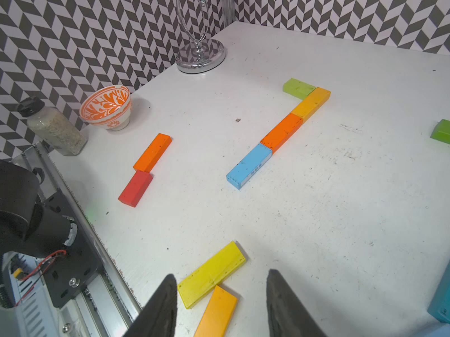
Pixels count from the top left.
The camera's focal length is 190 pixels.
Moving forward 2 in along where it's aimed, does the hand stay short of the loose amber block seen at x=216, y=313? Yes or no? yes
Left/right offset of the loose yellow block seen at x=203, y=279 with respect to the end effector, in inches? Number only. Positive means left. +0.4
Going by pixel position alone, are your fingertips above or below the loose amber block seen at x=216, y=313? above
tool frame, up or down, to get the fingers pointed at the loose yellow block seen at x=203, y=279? down
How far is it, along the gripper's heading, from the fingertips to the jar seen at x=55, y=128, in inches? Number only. 12.1
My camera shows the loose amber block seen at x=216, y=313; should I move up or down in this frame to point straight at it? down
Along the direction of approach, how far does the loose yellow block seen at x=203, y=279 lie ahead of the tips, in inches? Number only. 3.7
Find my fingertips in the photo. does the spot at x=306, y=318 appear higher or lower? lower
